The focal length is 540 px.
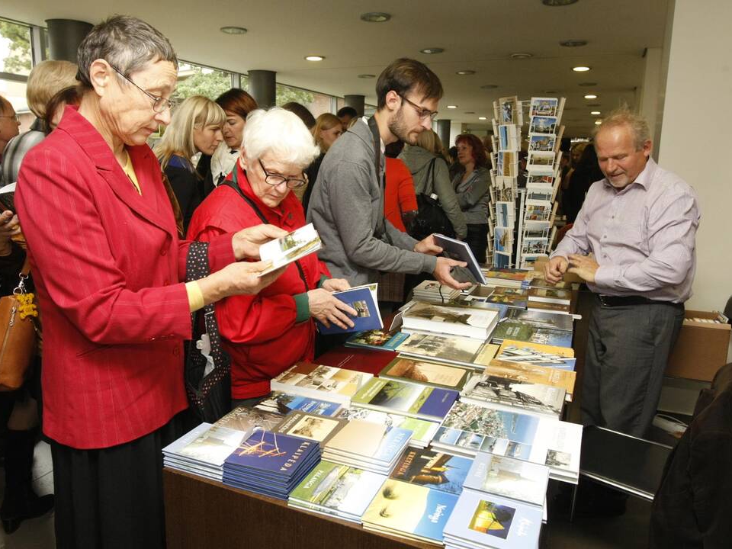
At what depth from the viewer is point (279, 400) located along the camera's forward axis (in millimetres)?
1506

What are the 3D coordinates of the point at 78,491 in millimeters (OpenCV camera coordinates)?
(-708, 534, 1313)

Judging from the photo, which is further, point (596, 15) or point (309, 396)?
point (596, 15)

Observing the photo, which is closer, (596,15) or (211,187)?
(211,187)

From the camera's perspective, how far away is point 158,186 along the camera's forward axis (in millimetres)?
1418

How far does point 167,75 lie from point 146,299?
516mm

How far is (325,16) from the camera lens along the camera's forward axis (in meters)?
5.24

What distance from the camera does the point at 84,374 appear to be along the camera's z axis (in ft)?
3.99

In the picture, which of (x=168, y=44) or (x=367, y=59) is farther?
(x=367, y=59)

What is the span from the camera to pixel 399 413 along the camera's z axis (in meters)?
1.44

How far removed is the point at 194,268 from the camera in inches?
58.9

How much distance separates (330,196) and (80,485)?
125 centimetres

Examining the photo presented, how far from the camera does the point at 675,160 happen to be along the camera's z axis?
3231 millimetres

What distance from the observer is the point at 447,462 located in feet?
4.03

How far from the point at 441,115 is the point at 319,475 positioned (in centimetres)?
1500

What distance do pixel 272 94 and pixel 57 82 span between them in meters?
6.69

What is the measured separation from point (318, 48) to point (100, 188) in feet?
20.2

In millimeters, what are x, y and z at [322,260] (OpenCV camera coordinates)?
(-177, -58, 2207)

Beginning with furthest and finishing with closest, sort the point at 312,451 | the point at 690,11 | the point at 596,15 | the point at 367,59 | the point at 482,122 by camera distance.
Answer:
the point at 482,122 > the point at 367,59 > the point at 596,15 > the point at 690,11 > the point at 312,451

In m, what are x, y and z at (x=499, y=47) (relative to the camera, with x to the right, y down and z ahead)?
(1.63, -2.79, 6.69)

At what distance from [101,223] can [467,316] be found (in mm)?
1420

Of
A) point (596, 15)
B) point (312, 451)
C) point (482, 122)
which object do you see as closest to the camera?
point (312, 451)

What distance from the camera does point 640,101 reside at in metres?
7.57
